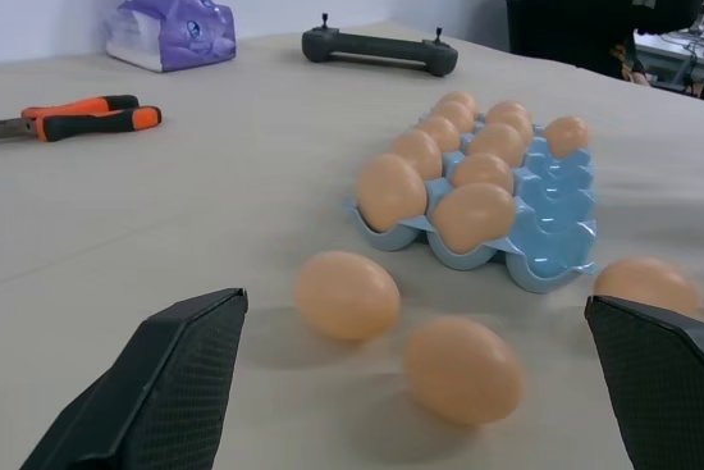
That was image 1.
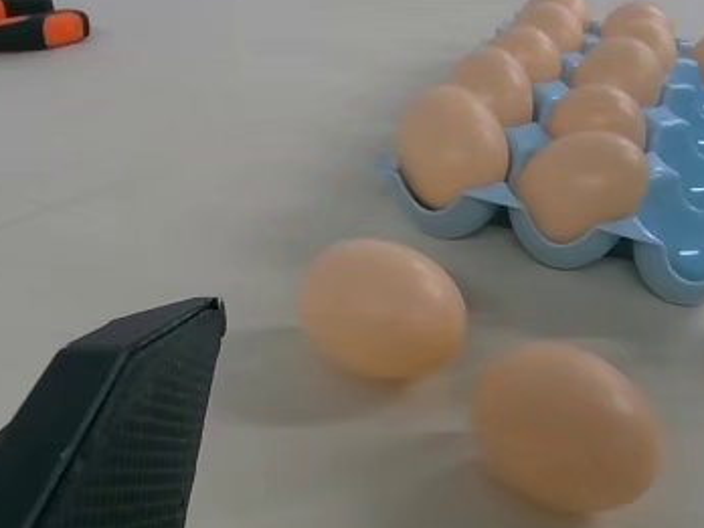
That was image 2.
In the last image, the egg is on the right.
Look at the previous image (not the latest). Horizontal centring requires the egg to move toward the left.
